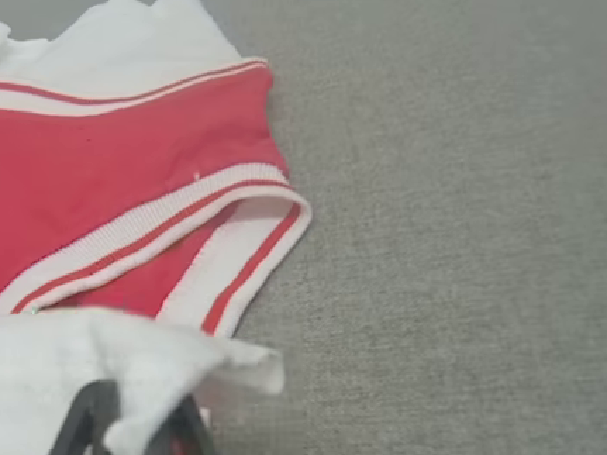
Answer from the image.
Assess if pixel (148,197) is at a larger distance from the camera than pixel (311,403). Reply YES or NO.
YES.
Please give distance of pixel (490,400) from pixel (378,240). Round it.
Approximately 5 cm.
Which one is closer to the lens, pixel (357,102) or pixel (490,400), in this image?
Pixel (490,400).
